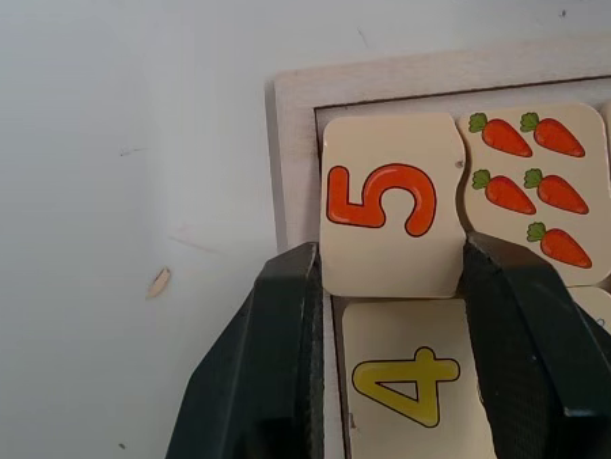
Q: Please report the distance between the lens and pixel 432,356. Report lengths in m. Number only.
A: 0.106
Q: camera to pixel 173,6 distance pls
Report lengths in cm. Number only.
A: 11.7
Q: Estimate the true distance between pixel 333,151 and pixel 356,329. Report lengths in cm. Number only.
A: 3.6
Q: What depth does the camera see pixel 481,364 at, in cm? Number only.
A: 9.0
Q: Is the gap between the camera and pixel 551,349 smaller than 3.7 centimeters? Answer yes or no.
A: no
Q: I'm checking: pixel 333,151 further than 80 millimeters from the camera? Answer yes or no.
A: yes
